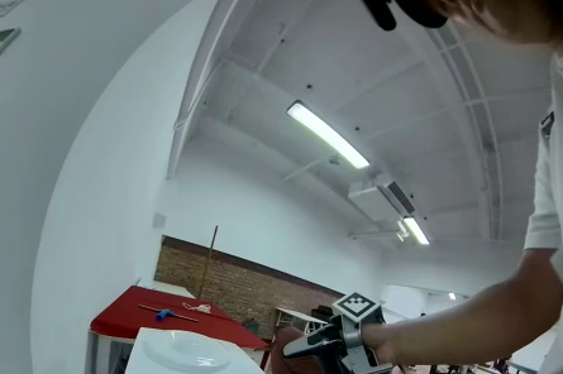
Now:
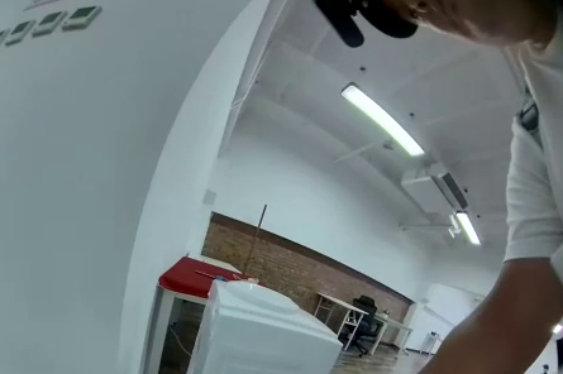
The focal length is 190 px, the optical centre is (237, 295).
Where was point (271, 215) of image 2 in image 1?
[222, 236]
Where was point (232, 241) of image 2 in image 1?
[185, 264]
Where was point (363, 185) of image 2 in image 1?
[312, 200]
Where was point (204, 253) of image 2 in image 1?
[157, 278]
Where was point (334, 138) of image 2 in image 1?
[282, 156]
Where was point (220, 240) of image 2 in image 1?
[173, 264]
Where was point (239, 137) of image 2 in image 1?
[188, 158]
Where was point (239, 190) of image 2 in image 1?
[190, 211]
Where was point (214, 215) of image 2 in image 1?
[165, 238]
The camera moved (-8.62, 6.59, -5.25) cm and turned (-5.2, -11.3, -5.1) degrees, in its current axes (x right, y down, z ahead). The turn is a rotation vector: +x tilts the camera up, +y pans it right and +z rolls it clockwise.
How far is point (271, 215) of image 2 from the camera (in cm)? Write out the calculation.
Same point in image 1: (222, 236)
Lens distortion: small
Corrected for the turn = (222, 236) rotated by (5.2, 11.3, 5.1) degrees = (266, 217)
Disparity in x = 266 − 271 = -5 px, too small to triangulate
Depth by eye ≈ 268.5 cm
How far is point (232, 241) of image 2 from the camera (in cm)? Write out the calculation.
Same point in image 1: (185, 264)
Lens distortion: small
Corrected for the turn = (185, 264) rotated by (5.2, 11.3, 5.1) degrees = (227, 244)
Disparity in x = 227 − 232 = -5 px, too small to triangulate
Depth by eye ≈ 279.0 cm
